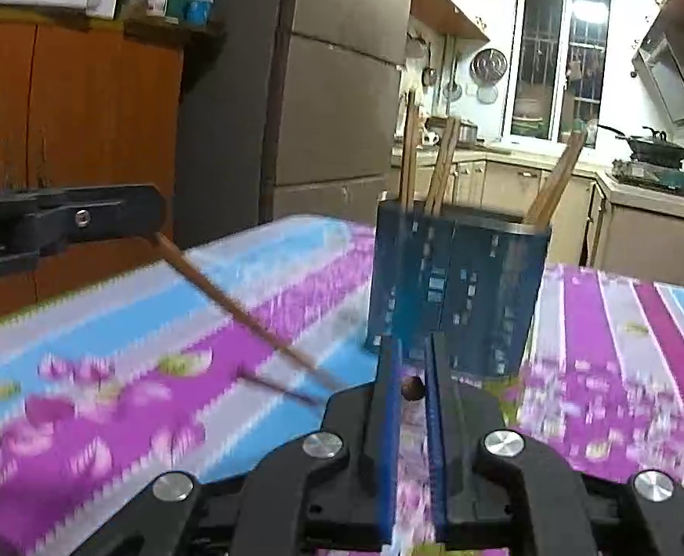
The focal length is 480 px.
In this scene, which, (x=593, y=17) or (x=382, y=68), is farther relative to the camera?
(x=593, y=17)

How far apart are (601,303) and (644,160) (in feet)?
6.184

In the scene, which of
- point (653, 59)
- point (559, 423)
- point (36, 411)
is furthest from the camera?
point (653, 59)

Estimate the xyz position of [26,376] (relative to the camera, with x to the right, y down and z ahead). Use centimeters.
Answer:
(-27.3, 8.9, 34.1)

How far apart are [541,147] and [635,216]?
6.680ft

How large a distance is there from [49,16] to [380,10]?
0.900 metres

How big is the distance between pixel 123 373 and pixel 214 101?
92.8 centimetres

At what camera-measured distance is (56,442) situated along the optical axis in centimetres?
27.8

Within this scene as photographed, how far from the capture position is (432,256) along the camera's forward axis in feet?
1.277

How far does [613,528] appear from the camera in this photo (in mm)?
62

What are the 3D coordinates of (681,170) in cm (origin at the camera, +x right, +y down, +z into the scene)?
(169.5, -52.0, 193.7)

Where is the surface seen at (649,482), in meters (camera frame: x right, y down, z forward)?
(0.048, 0.035, 0.062)

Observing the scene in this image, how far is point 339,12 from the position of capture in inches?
42.45

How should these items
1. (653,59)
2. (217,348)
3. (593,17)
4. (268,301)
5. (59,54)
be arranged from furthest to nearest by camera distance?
(593,17), (653,59), (59,54), (268,301), (217,348)

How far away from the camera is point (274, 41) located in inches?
39.42

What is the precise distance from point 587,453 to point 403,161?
0.301 meters

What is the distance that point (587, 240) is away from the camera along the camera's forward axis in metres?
2.436

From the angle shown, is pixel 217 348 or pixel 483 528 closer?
pixel 483 528

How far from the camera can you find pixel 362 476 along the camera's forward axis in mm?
78

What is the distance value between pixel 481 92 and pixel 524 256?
3.479 metres

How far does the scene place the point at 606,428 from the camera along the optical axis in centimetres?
33.4

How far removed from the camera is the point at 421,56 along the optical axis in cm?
307.4

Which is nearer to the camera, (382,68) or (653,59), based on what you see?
(382,68)
